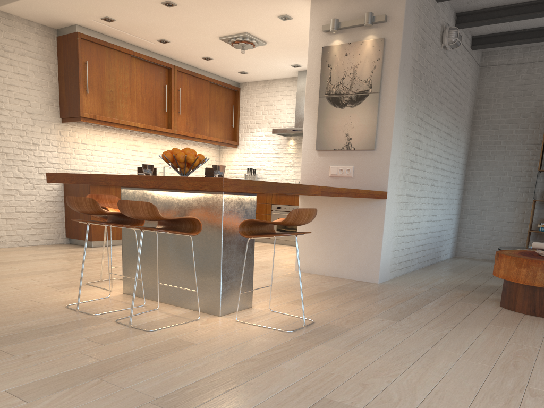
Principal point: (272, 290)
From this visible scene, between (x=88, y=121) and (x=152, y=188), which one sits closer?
(x=152, y=188)

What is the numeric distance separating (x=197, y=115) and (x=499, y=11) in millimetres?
4611

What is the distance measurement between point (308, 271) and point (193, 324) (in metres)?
2.41

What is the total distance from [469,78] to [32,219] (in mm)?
6304

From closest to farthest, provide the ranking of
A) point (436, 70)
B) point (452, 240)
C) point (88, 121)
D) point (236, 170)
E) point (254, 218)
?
point (254, 218)
point (436, 70)
point (88, 121)
point (452, 240)
point (236, 170)

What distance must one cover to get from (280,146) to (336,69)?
3689 mm

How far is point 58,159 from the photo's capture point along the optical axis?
6348mm

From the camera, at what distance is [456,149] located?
21.2ft

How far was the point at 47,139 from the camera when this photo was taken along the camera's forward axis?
6.18 meters

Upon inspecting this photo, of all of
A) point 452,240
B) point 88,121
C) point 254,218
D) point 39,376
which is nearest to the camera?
point 39,376

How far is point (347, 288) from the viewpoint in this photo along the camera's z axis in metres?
4.38

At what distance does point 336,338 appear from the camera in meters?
2.83

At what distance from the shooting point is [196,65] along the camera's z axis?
7.50 metres

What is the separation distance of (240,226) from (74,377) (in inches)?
54.4

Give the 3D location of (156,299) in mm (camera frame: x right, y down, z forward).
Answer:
(-874, 73, 3519)

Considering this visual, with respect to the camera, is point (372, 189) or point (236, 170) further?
point (236, 170)

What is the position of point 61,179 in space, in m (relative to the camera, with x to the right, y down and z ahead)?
(-1.50, -0.79, 3.30)

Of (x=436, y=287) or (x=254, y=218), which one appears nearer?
(x=254, y=218)

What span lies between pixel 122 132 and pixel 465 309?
5751 millimetres

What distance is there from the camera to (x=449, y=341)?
2883mm

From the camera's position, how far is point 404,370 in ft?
7.71

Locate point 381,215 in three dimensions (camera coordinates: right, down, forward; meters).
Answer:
(1.08, -0.74, 4.60)

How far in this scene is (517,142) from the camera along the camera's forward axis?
673cm
